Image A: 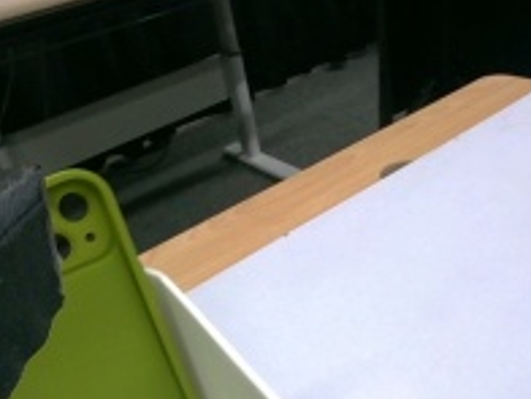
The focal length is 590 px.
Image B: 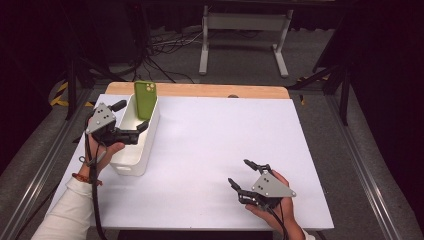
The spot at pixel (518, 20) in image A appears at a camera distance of 5 ft.
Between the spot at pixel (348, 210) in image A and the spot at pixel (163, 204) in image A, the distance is 5 ft.
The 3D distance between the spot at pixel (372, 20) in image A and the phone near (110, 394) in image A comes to 9 ft.
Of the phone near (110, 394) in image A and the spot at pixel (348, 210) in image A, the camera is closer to the phone near (110, 394) in image A.
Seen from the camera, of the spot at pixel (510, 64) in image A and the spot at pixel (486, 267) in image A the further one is the spot at pixel (510, 64) in image A.
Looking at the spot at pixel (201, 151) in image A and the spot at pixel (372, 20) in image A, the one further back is the spot at pixel (372, 20) in image A.
